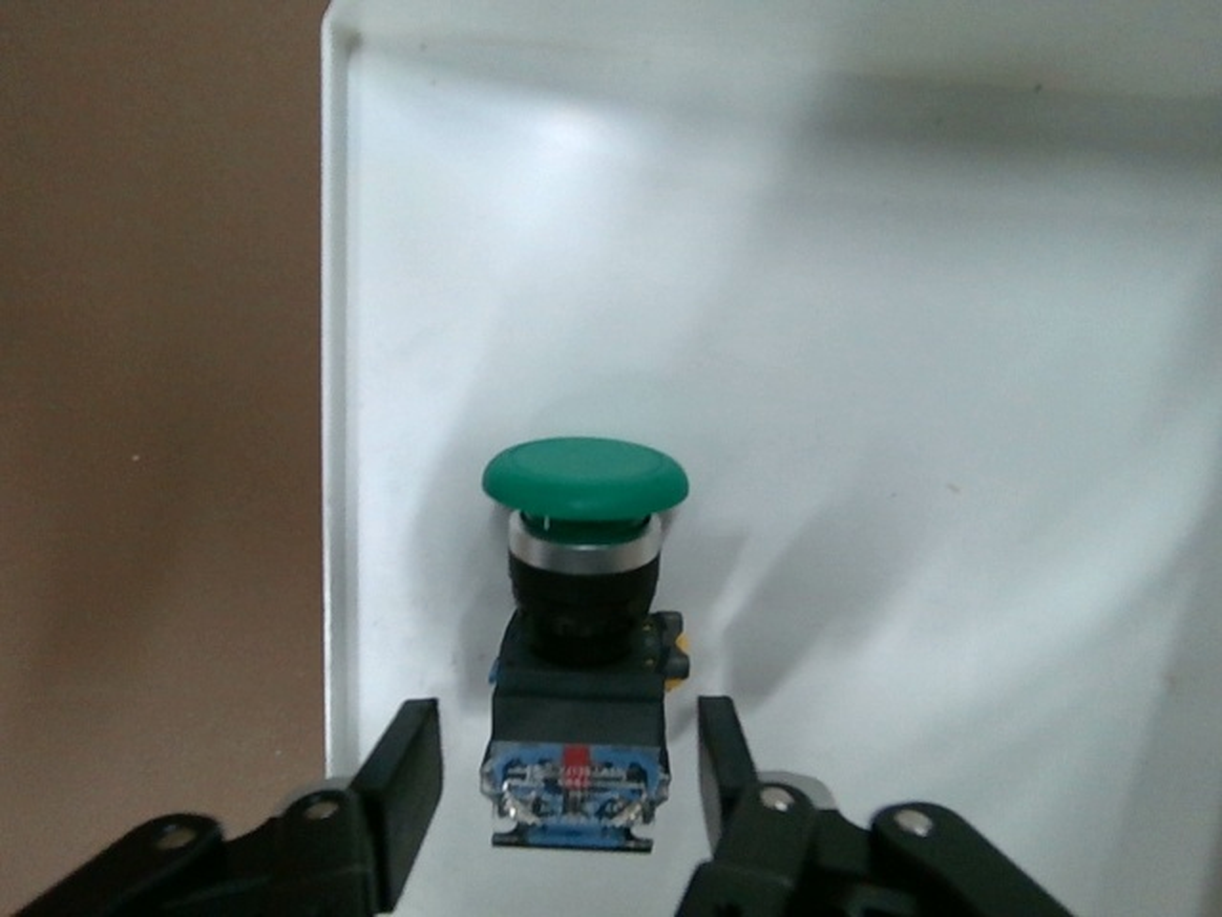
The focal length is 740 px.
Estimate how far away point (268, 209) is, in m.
0.23
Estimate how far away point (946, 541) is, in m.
0.17
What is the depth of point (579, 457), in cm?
15.9
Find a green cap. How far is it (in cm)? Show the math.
Position in the image: (566, 478)
Edge pixels: (484, 481), (686, 481)
Apparent size = 686 − 484 = 202 px
True size ≈ 4.3 cm
Depth = focal length × true size ÷ apparent size = 740 × 4.3 ÷ 202 = 15.8 cm
